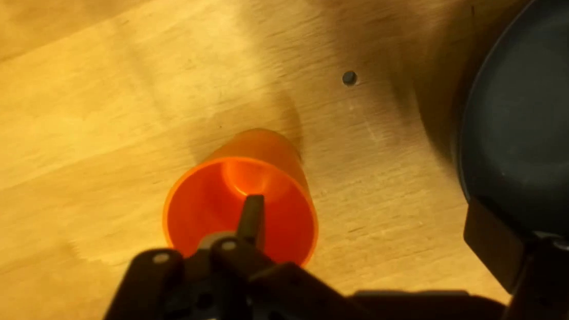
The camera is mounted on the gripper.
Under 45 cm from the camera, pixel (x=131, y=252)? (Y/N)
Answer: Y
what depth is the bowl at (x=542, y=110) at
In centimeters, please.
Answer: 23.8 cm
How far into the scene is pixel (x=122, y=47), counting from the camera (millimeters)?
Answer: 245 mm
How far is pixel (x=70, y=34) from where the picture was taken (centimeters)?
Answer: 24.4 cm
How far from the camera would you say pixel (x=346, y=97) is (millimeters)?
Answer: 246 mm
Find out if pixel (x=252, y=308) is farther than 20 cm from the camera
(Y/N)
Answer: N
